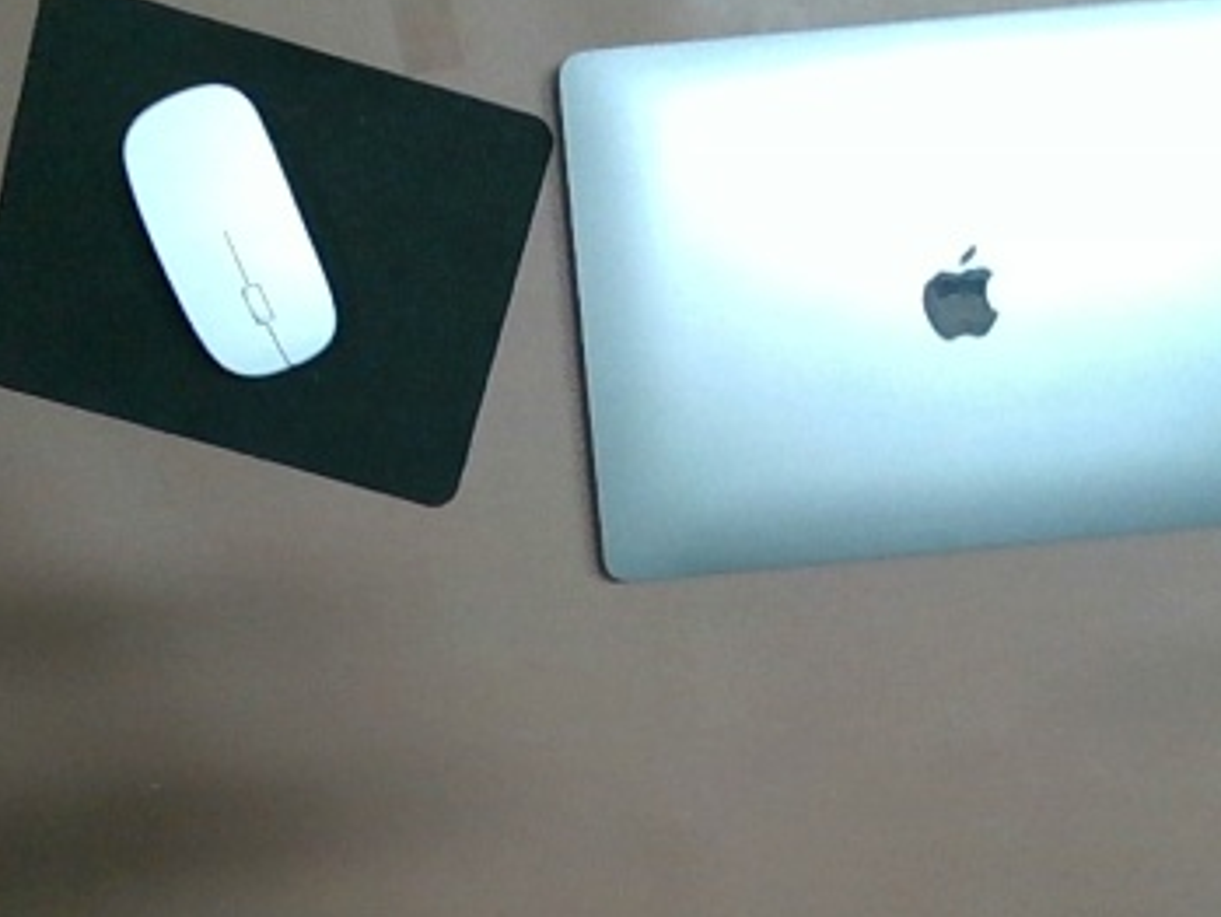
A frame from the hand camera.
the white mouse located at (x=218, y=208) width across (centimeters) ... 5.5
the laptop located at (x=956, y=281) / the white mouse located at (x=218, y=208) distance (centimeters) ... 29.2
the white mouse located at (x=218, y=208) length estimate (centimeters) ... 11.2
